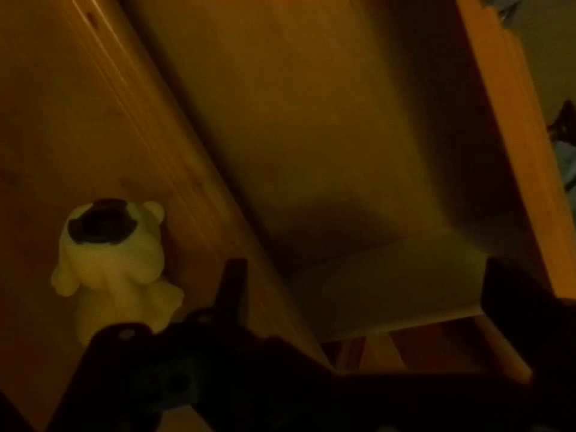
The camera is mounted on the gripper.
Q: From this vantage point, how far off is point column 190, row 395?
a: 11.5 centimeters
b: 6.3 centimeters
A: a: 11.5 centimeters
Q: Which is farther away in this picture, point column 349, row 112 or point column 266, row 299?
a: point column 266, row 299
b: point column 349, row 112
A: b: point column 349, row 112
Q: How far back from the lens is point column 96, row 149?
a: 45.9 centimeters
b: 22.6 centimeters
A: b: 22.6 centimeters
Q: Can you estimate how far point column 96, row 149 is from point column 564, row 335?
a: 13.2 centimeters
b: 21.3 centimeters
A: b: 21.3 centimeters
